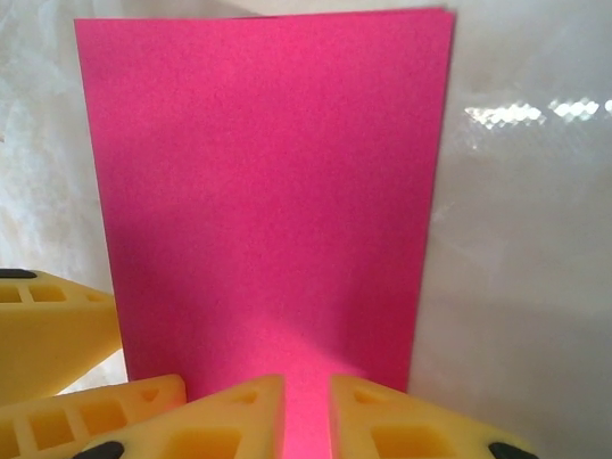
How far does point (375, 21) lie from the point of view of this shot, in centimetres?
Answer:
7.4 cm
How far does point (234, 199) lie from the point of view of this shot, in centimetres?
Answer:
9.9 cm
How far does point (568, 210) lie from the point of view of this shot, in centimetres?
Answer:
6.5 cm
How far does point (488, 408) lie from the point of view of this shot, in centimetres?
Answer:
8.1 cm
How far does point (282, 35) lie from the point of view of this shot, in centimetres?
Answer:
8.3 cm
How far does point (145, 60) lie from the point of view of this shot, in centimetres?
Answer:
9.8 cm
